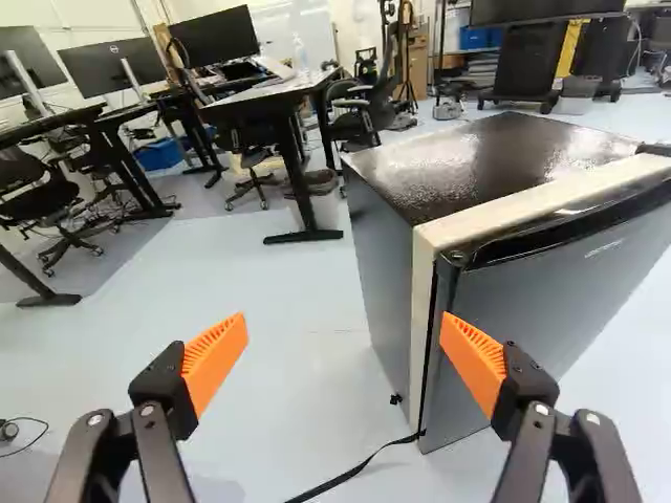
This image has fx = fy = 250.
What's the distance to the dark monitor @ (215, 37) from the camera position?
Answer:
1.73 m from the camera.
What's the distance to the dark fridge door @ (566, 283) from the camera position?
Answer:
0.36 m from the camera.
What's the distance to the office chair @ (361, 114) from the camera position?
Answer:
1.58 m from the camera.
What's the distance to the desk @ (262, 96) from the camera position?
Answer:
0.90 m from the camera.
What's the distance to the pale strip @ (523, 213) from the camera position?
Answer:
0.31 m from the camera.
